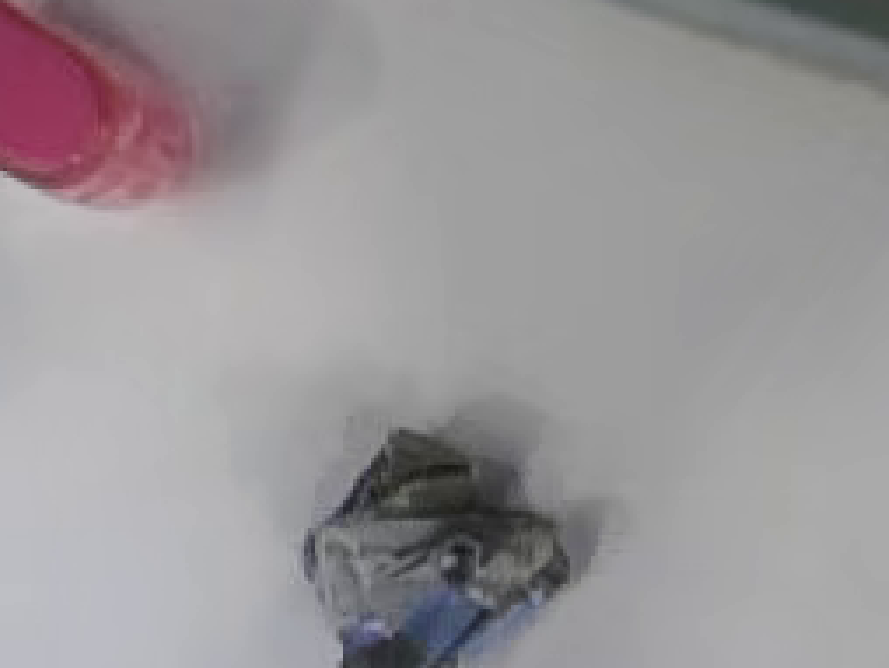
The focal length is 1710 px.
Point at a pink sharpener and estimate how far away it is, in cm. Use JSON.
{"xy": [47, 103], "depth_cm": 21.5}
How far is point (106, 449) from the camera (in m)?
0.257
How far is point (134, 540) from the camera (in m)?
0.258
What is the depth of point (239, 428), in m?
0.252
